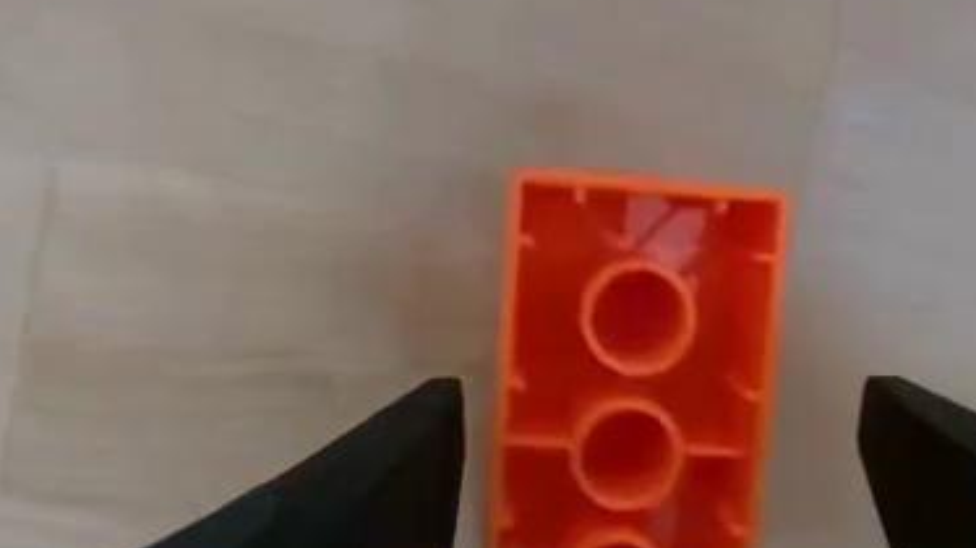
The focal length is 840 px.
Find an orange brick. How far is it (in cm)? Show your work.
Pixel: (638, 476)
Opposite edges: (494, 440), (760, 458)
Size in pixels = √((760 - 494)² + (458 - 440)²) = 267 px
Real size ≈ 2.9 cm
Distance = focal length × real size / size in pixels = 840 × 2.9 / 267 = 9.1 cm
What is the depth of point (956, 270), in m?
0.117
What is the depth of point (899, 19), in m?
0.113
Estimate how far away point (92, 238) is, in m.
0.105
